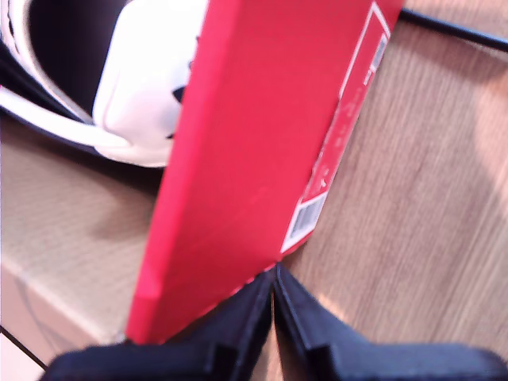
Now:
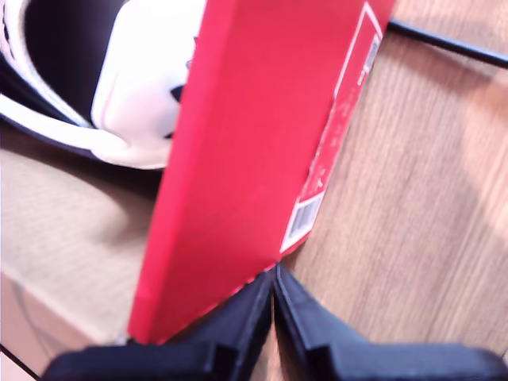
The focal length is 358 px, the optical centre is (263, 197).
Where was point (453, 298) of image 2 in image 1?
[463, 292]
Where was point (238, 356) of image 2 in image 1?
on the gripper
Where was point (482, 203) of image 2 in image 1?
[494, 195]
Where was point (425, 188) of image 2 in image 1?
[436, 180]
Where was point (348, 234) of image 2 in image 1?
[356, 226]
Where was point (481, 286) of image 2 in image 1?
[492, 280]
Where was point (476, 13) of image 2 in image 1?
out of view
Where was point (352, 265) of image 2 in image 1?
[360, 258]
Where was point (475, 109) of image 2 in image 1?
[489, 98]
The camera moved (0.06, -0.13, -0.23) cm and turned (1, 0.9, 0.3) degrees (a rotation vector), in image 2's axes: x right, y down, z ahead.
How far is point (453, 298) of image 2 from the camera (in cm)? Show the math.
Match in image 1: (463, 292)
Lens distortion: small
Without the rotation = (463, 292) rotated by (-1, -0.9, -0.3) degrees = (457, 297)
Shift in x = 457 - 453 = 4 px, too small to triangulate
Estimated depth: about 15.5 cm
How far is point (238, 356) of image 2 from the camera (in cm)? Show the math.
Match in image 1: it moves with the camera, so can't triangulate
Estimated depth: about 7.2 cm
